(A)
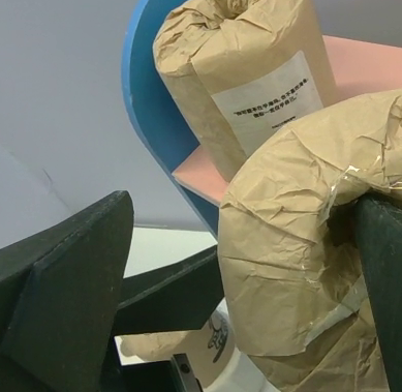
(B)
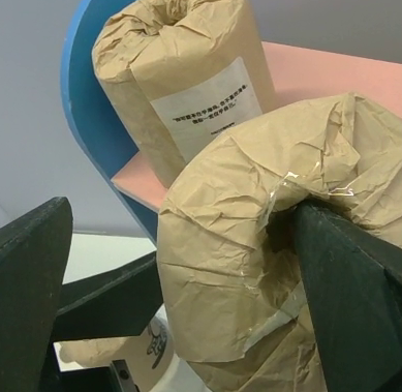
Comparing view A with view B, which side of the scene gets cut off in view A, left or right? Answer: Right.
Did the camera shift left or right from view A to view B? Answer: Right.
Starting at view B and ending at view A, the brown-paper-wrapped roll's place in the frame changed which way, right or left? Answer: Right.
